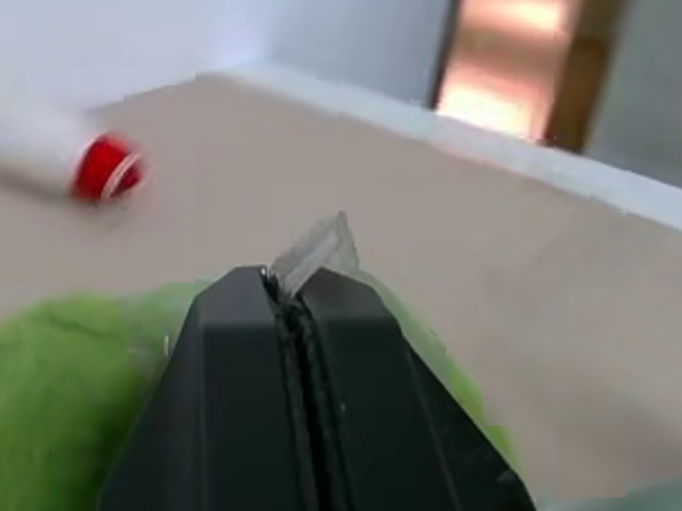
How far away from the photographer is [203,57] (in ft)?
2.694

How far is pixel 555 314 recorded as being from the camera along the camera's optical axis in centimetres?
51.2

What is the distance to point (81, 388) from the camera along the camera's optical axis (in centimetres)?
9.0

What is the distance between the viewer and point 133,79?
29.55 inches

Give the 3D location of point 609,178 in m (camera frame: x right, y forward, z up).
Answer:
(0.208, 0.740, 0.062)

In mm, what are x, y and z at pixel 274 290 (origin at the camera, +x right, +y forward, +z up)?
(-7, 88, -3)

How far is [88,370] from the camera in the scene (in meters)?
0.092

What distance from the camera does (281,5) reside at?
89.6 centimetres

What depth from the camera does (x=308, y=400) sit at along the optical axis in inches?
2.80

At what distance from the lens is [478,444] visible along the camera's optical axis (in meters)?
0.069

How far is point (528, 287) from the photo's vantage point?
0.539 metres

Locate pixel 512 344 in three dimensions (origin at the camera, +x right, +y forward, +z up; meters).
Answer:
(0.086, 0.476, -0.045)
